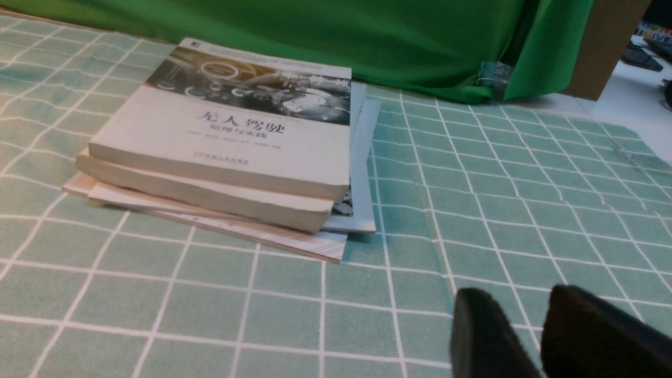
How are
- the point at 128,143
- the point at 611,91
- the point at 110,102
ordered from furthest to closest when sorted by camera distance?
the point at 611,91, the point at 110,102, the point at 128,143

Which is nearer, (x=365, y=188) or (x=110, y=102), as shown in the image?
(x=365, y=188)

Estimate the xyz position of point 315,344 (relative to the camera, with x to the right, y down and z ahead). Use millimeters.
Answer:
(-17, 83, 268)

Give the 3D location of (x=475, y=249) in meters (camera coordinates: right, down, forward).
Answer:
(0.099, 0.039, 0.362)

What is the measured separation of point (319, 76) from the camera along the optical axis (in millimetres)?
479

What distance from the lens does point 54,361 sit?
9.26 inches

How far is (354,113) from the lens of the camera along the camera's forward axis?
1.662ft

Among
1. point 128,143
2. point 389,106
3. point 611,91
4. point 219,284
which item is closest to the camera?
point 219,284

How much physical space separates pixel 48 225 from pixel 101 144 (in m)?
0.063

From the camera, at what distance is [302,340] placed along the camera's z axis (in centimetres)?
26.8

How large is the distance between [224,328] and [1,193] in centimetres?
19.6

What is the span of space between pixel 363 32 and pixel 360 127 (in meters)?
0.141

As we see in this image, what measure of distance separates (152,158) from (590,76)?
0.570 metres

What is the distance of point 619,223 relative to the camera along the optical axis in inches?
16.73

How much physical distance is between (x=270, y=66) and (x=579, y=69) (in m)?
0.416

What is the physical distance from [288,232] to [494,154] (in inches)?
10.33

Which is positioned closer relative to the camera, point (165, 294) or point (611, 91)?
point (165, 294)

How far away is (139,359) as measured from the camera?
24.4cm

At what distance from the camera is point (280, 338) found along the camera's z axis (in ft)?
0.878

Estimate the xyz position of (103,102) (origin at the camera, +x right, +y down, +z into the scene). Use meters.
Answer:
(-0.228, -0.089, 0.450)

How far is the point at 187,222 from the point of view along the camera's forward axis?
1.087ft

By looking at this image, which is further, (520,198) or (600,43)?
(600,43)

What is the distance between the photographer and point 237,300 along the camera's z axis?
0.285 meters
